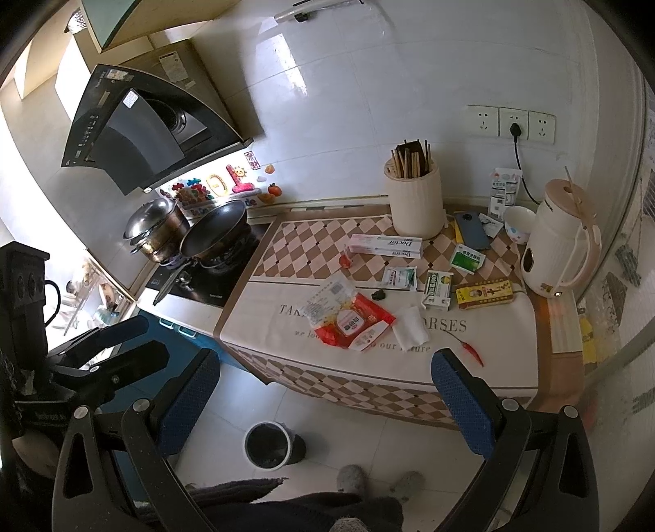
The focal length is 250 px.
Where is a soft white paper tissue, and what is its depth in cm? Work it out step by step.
Pixel: (411, 331)
Edge pixels: (394, 333), (424, 323)
Size in the image = √((424 - 394)² + (333 - 323)²) = 32 px
Real size ≈ 6.8 cm
Depth = focal length · real size / size in the image = 250 · 6.8 / 32 = 53.1 cm
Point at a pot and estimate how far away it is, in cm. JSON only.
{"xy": [154, 227], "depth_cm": 88.3}
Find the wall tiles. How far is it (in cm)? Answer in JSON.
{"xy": [348, 102], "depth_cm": 55.8}
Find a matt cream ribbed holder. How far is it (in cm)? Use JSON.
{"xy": [415, 204], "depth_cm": 58.2}
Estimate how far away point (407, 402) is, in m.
0.531
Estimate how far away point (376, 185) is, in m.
0.760
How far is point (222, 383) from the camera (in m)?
1.473
